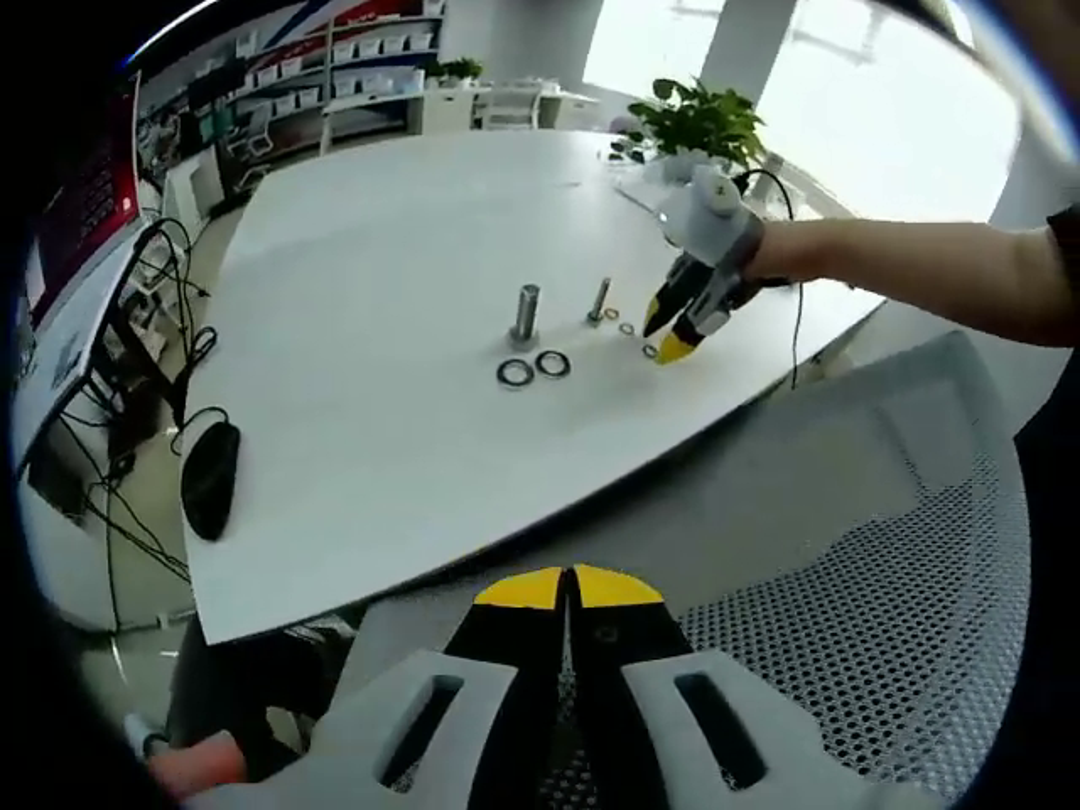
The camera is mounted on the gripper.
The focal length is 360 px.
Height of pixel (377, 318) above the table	0.0 cm
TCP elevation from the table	13.3 cm
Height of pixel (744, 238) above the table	17.7 cm
